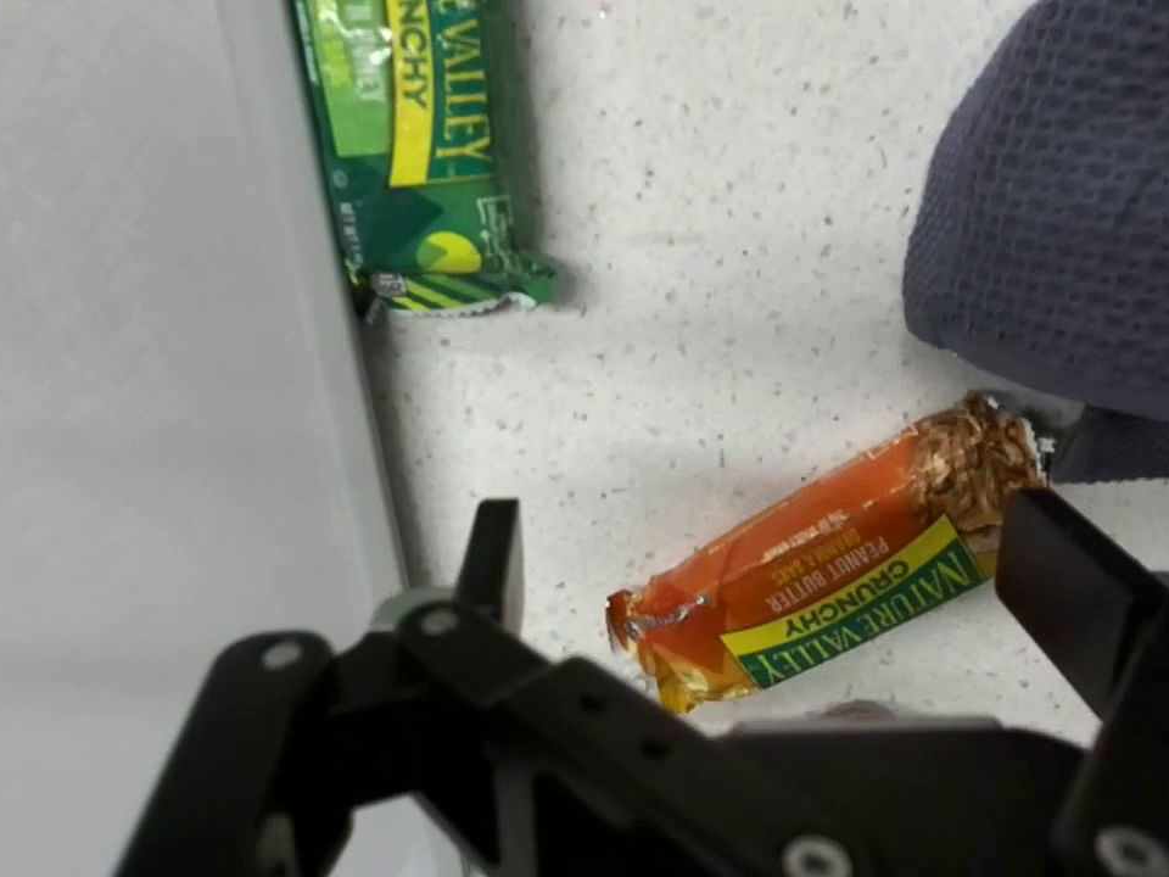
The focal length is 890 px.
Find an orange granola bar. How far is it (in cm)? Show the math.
Pixel: (820, 554)
Edge pixels: (645, 674), (1039, 451)
Apparent size = √((1039 - 645)² + (674 - 451)²) = 453 px
True size ≈ 11.8 cm
Depth = focal length · true size / apparent size = 890 · 11.8 / 453 = 23.2 cm
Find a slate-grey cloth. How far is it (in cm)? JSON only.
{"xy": [1147, 232], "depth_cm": 17.0}
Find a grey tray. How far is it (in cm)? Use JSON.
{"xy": [74, 367], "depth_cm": 23.0}
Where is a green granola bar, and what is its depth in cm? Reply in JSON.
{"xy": [430, 157], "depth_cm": 18.7}
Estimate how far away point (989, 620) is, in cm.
26.6
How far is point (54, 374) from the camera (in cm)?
23.1
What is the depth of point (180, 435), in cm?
23.8
